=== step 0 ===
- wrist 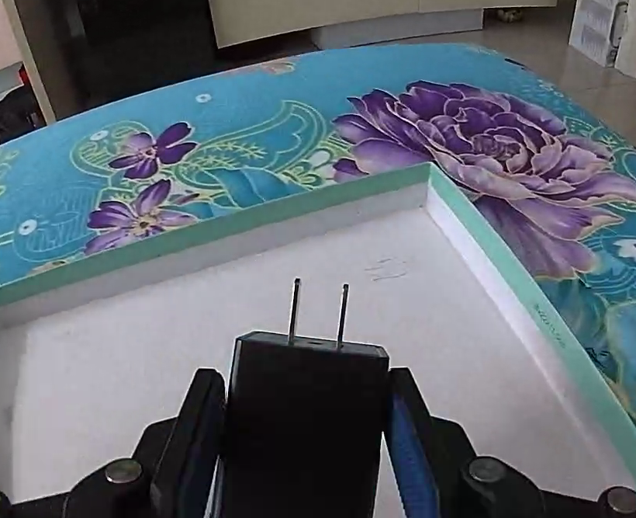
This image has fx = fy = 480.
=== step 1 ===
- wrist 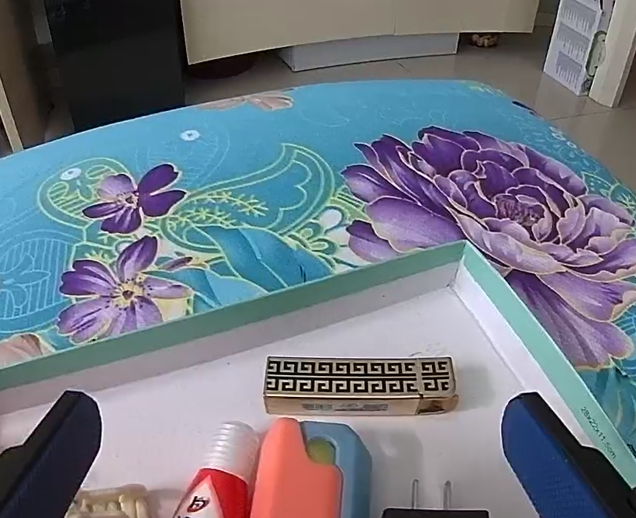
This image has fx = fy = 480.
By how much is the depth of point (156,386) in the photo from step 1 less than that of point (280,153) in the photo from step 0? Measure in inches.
4.8 inches.
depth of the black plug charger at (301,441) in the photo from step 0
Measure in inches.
4.2 inches.
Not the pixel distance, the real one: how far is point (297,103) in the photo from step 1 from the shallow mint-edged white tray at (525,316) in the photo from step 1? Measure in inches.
9.8 inches.
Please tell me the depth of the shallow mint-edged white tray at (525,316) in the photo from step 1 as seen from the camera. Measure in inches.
7.9 inches.
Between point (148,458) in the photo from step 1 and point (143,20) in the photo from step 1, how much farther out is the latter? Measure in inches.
33.5 inches.
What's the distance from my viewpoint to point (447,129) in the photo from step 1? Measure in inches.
13.9 inches.
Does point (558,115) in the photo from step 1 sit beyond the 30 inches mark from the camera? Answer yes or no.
Yes.
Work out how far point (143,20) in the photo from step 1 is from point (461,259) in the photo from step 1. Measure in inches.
43.9 inches.
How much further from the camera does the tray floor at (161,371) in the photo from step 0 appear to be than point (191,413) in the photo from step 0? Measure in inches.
4.8 inches.
